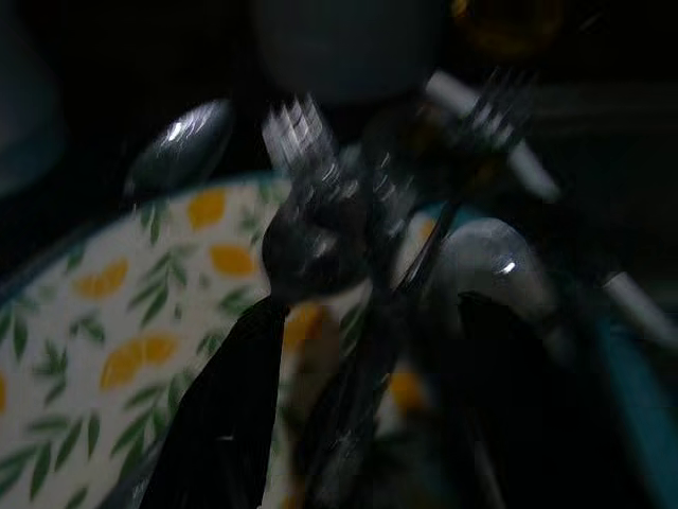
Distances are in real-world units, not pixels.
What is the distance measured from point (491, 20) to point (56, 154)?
268mm

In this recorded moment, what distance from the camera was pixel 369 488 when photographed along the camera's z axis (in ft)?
0.363

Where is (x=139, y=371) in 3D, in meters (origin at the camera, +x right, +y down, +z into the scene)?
(-0.064, 0.038, 0.135)

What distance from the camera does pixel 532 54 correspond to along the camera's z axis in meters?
0.287

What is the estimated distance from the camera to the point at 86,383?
133 mm

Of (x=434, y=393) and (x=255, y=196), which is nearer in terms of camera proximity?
(x=434, y=393)

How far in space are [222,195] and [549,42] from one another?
25.4 cm

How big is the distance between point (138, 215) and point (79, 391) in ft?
0.221

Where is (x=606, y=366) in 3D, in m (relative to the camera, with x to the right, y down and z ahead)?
(0.077, 0.033, 0.121)

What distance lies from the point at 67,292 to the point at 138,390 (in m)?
0.048

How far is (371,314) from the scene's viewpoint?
0.452ft

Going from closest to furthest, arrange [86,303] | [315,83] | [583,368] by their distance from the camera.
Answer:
[583,368] < [86,303] < [315,83]

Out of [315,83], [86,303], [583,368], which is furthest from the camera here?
[315,83]

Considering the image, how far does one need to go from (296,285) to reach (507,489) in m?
0.095

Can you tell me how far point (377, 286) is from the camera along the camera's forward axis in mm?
143

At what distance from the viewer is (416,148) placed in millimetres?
179

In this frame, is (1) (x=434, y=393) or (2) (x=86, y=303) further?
(2) (x=86, y=303)

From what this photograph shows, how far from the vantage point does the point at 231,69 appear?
0.272m

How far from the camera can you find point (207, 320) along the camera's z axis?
0.145 m

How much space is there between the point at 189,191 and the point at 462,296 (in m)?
0.117

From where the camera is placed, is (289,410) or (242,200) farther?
(242,200)

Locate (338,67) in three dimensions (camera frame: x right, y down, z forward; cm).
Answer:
(-0.1, -10.0, 23.0)

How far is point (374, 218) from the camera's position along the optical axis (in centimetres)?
15.4
